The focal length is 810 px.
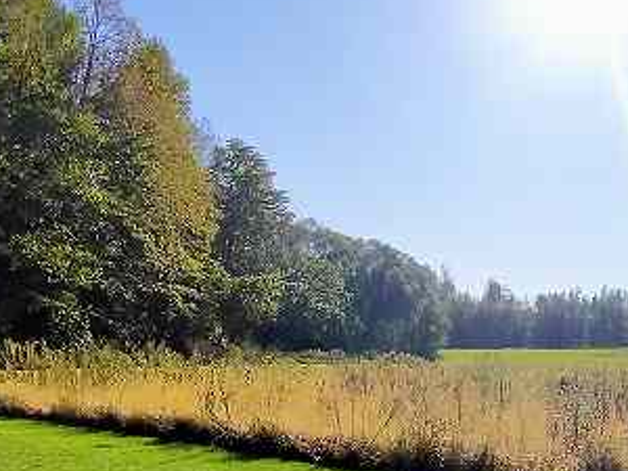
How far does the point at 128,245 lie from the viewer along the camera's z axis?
24488 millimetres

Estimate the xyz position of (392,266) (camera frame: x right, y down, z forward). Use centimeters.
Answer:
(422, 180, 4369)

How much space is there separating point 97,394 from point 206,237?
16574mm

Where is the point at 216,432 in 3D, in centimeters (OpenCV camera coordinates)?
(-107, 218, 877)

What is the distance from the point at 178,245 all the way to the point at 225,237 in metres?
5.73

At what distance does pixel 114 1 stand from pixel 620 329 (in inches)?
1330

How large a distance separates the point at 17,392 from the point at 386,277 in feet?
106

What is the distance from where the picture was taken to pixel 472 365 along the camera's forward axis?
1137 centimetres

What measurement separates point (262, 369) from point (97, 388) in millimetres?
2272

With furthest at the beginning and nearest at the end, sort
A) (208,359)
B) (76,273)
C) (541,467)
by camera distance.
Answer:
1. (76,273)
2. (208,359)
3. (541,467)

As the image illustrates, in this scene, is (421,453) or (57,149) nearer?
(421,453)

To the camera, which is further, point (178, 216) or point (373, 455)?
point (178, 216)

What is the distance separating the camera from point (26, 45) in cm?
2677

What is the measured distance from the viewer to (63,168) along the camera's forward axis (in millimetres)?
24624

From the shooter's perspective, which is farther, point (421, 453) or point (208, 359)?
point (208, 359)

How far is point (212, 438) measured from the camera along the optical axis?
8.83 metres

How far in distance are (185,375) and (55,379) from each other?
2074 mm

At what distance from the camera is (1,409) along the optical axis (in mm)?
11084

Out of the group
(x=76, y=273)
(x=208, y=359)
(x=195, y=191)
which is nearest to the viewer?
(x=208, y=359)

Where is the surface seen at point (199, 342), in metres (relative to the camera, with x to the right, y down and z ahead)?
(-3.25, 3.09, 22.89)

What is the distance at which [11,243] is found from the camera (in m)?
23.3

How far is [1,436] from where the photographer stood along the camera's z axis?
9.00m

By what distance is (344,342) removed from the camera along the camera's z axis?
3343 centimetres
